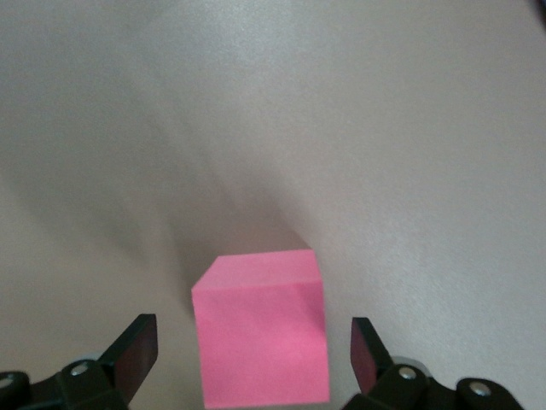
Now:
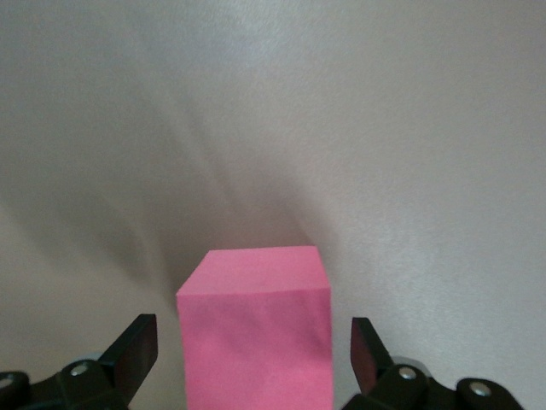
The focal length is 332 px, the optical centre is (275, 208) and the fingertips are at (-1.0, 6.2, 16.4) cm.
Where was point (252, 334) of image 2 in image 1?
[256, 322]
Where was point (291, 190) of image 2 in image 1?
[288, 200]
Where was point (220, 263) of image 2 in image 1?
[228, 265]
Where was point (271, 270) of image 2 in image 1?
[272, 269]
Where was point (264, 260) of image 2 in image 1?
[265, 261]
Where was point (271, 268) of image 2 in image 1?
[272, 268]
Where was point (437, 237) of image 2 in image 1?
[421, 238]
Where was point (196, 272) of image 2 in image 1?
[207, 272]
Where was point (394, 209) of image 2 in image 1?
[381, 214]
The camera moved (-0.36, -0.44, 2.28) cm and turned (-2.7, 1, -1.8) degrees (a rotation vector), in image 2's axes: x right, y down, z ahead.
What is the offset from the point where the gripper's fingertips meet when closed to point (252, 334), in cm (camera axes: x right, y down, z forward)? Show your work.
Same point in image 1: (256, 322)
Lens distortion: small
Without the rotation = (256, 322) rotated by (2.7, -1, 1.8) degrees = (247, 304)
Disparity in y = 304 - 334 = -30 px
Pixels from centre = 304 - 208 = 96 px
Depth = (focal length · move down - pixels from centre · move ahead) / disparity = (332 · (-0.44) - 96 · 2.28) / (-30) = (-146.08 - 218.88) / (-30) = -364.96 / (-30) = 12.2 cm
Right of the camera = (x - centre x) · depth / focal length = (252 - 275) · 12.2 / 332 = -0.8 cm
Down from the camera = (y - centre y) · depth / focal length = (334 - 208) · 12.2 / 332 = 4.6 cm
Offset = (right, down, depth) - fingertips = (-0.8, 4.6, 12.2) - (-1.0, 6.2, 16.4) = (0.2, -1.6, -4.2) cm
Would the fingertips close on that exact spot? no
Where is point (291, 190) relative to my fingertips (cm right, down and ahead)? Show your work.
Same point in image 1: (288, 200)
Lens distortion: small
Without the rotation = (288, 200) rotated by (2.7, -1, 1.8) degrees = (283, 185)
Disparity in x = 283 - 291 = -8 px, too small to triangulate
Depth by eye ≈ 17.7 cm
Right of the camera = (x - centre x) · depth / focal length = (291 - 275) · 17.7 / 332 = 0.9 cm
Down from the camera = (y - centre y) · depth / focal length = (190 - 208) · 17.7 / 332 = -1.0 cm
Offset = (right, down, depth) - fingertips = (0.9, -1.0, 17.7) - (-1.0, 6.2, 16.4) = (1.9, -7.2, 1.3) cm
Would the fingertips close on that exact spot? no
